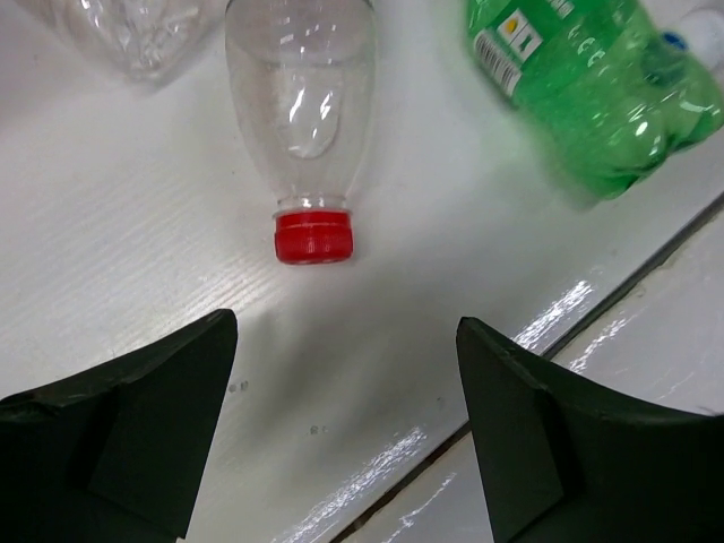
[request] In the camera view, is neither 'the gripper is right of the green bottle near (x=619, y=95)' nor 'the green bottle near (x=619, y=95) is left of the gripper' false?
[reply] no
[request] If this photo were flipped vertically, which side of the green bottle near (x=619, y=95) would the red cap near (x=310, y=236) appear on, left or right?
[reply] left
